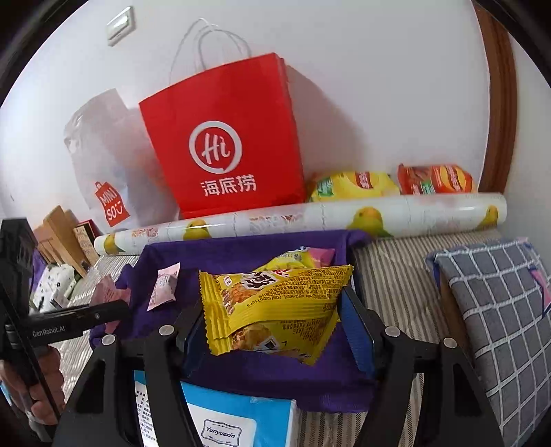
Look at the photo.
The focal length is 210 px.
**Is the spot at [441, 308] farther from the camera than the spot at [228, 269], or is it the other way around?**
spot at [228, 269]

**Which is nearer to the camera, would you say: the spot at [419, 163] or the spot at [182, 70]?**
spot at [182, 70]

**More than 6 centimeters between the camera and the spot at [322, 295]? Write 1 for yes and 0 for no.**
1

